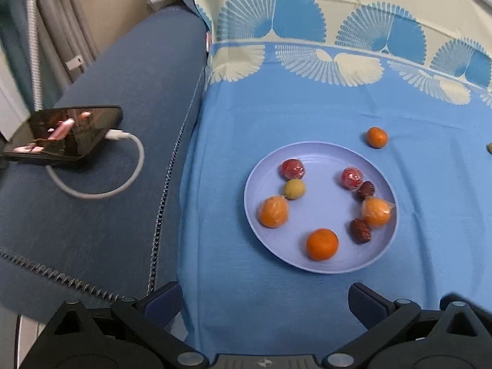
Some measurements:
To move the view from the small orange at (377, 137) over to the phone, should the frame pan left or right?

left

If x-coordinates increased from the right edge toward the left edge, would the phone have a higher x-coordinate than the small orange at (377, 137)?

yes

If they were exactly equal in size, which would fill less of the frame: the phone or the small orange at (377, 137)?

the small orange

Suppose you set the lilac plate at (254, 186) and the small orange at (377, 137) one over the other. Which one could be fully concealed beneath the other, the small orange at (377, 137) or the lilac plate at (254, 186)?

the small orange

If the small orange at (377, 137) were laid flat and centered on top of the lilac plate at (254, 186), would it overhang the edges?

no

